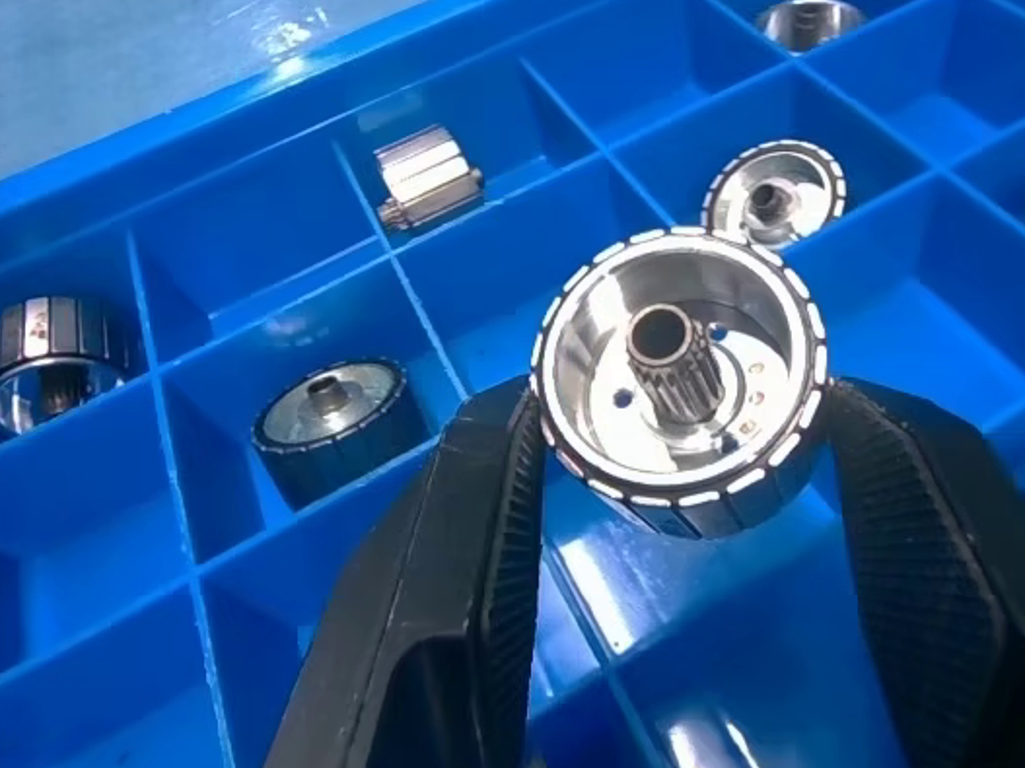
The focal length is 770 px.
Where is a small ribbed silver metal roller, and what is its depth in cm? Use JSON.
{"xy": [679, 358], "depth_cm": 9.3}
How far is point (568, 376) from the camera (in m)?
0.105
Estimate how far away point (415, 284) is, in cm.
18.2
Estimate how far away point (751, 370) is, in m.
0.104
